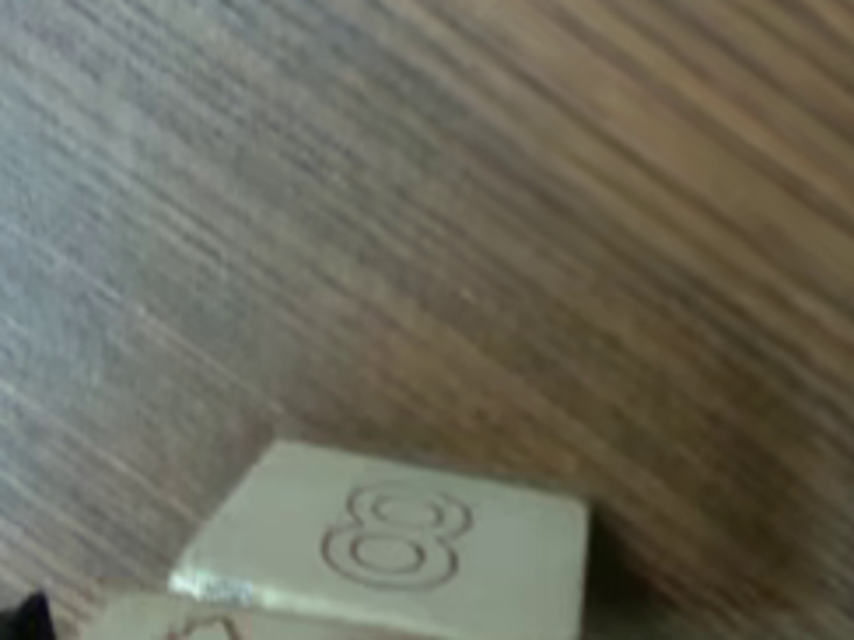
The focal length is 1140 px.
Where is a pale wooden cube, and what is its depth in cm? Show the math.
Pixel: (348, 536)
Opposite edges: (222, 506), (579, 594)
Size in pixels = √((579 - 222)² + (594 - 506)²) = 368 px
Physical size ≈ 3.1 cm
Distance = focal length × physical size / size in pixels = 1140 × 3.1 / 368 = 9.6 cm
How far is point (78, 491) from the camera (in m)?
0.117
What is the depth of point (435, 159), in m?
0.105
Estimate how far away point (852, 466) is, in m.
0.105
